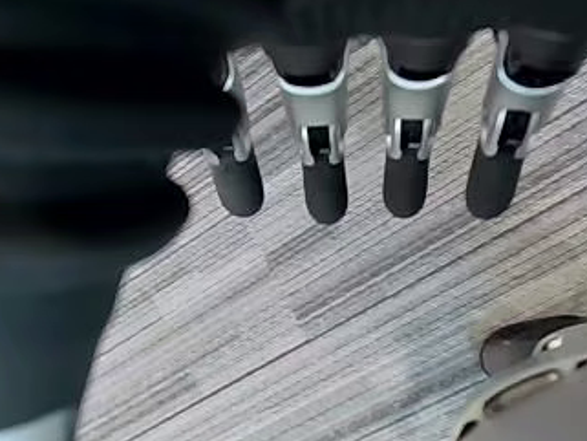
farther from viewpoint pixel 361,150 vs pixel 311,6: pixel 361,150
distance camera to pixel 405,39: 0.117 m
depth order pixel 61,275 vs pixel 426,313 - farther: pixel 426,313
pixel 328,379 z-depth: 0.611 m
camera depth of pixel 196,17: 0.067 m
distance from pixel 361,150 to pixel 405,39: 0.489 m
